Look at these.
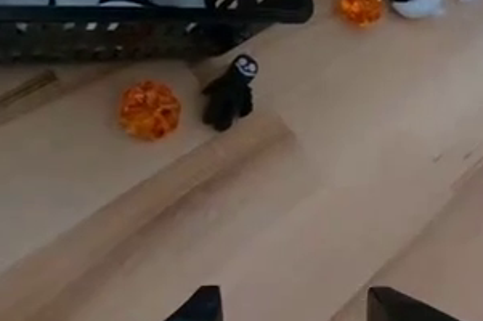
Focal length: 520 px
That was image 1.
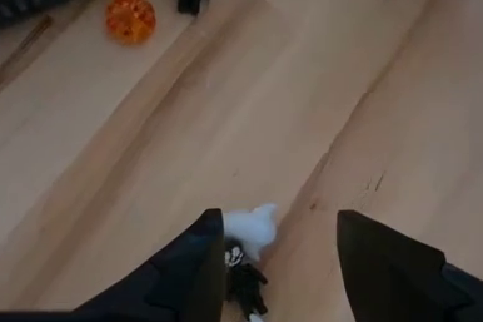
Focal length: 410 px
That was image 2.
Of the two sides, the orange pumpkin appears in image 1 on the left.
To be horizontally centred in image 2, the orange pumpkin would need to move right.
